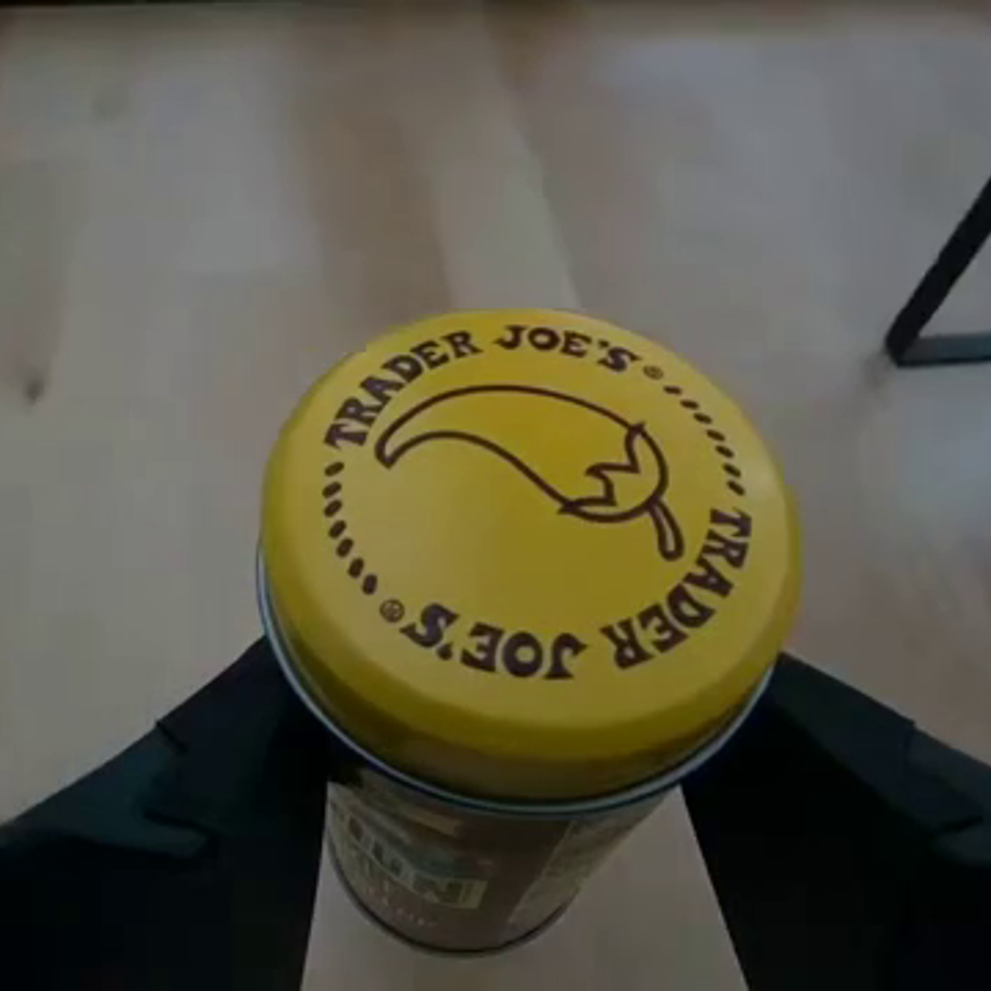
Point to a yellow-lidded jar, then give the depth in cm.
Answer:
x=527, y=538, 7.4 cm
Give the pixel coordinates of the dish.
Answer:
I can't see the dish here.
